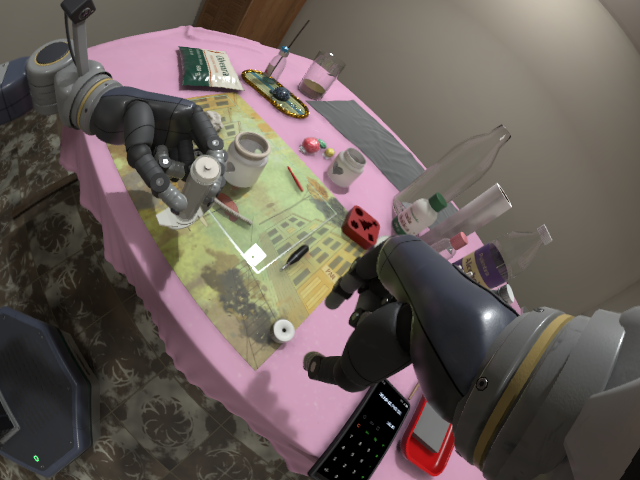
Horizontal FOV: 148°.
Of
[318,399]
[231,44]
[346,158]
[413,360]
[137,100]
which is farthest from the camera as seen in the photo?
[231,44]

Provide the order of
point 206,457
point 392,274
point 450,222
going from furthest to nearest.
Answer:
point 206,457 > point 450,222 > point 392,274

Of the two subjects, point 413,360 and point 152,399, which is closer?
point 413,360

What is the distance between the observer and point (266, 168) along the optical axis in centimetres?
37.9

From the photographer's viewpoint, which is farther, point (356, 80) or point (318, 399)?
point (356, 80)

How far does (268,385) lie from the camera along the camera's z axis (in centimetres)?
22.7

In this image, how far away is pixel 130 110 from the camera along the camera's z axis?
144mm

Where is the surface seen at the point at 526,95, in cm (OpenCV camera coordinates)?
(129.5, -90.6, 97.9)

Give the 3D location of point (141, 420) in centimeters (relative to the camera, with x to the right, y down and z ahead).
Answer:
(-63.4, 64.1, 54.9)

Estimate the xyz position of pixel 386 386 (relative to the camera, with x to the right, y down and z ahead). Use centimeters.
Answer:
(9.0, 19.7, 28.6)

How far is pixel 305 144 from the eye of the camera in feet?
1.461

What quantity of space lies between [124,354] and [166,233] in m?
0.792

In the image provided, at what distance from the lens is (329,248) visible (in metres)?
0.367

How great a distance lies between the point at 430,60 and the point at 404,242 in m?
1.776

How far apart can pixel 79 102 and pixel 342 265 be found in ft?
1.256

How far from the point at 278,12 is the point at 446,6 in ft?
4.132

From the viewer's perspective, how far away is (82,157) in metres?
0.260

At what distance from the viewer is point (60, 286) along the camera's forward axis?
575mm

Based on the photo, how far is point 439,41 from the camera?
1.127 m

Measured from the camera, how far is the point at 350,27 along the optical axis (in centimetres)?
137.9

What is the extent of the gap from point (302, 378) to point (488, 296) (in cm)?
23.8

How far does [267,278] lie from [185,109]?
206 mm

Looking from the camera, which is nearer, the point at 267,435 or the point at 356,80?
the point at 267,435
